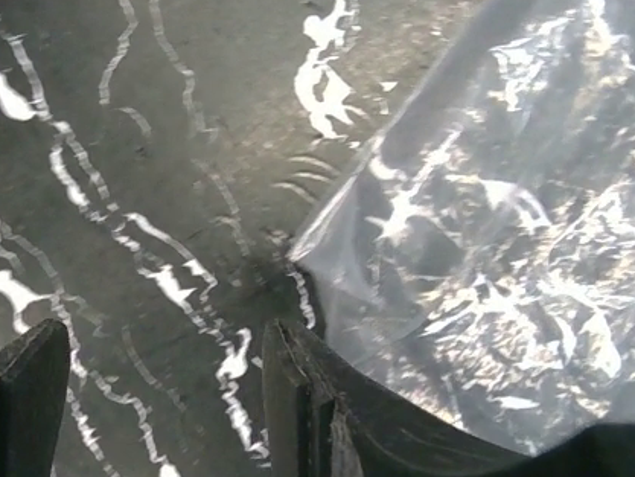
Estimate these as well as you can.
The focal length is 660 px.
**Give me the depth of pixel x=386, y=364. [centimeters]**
about 24.9 centimeters

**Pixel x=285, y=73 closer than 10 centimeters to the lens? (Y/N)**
N

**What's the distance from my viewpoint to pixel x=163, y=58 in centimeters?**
about 24.3 centimeters

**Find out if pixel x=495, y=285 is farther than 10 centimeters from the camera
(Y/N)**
Y

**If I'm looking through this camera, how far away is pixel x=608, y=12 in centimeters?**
about 22.6 centimeters

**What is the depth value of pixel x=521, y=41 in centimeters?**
about 23.0 centimeters

